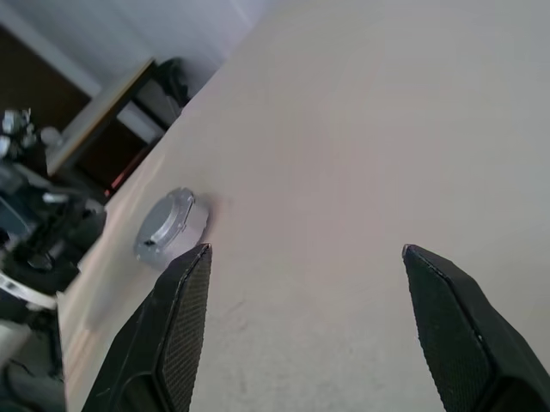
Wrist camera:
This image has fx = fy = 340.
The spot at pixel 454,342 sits 7.4 centimeters from the camera.
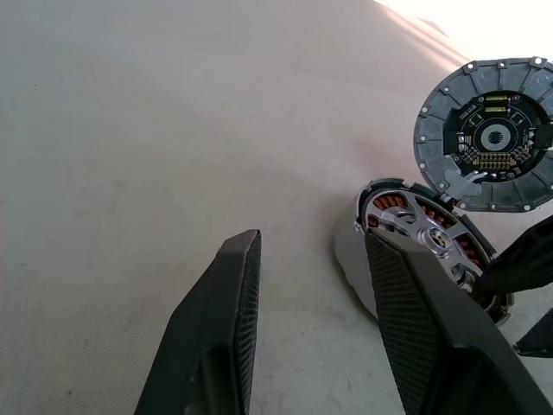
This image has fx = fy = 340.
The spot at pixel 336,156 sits 25.7 centimeters from the camera.
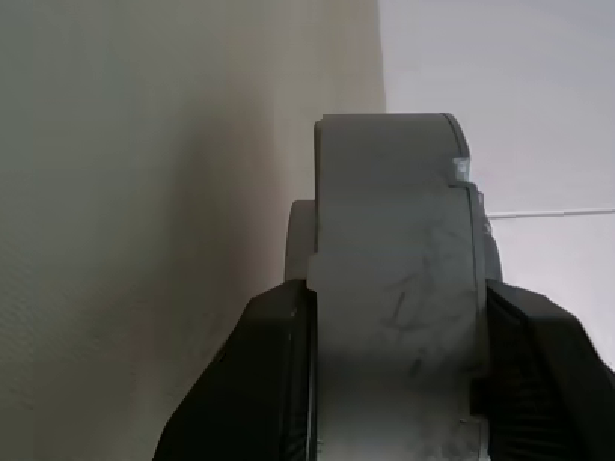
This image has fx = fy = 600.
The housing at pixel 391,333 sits 8.1 centimeters from the camera.
